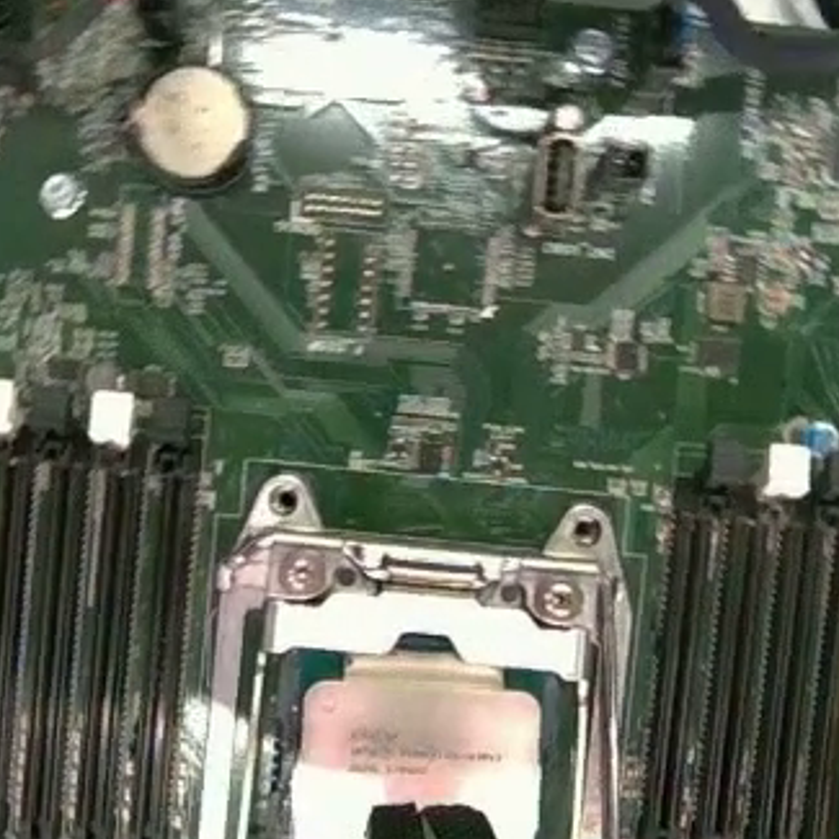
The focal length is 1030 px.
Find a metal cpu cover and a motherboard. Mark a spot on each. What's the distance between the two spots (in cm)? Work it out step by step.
Metal cpu cover: pixel (422, 721), depth ≈ 18.3 cm
Motherboard: pixel (540, 416), depth ≈ 18.9 cm
Offset in the image plane ≈ 5.9 cm
Depth offset = 18.9 - 18.3 = 0.6 cm
Straight-line distance = √(offset in the image plane² + depth offset²) = √(5.9² + 0.6²) = 5.9 cm
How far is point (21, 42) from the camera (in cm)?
18.7
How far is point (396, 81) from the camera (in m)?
0.188
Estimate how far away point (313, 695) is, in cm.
18.3
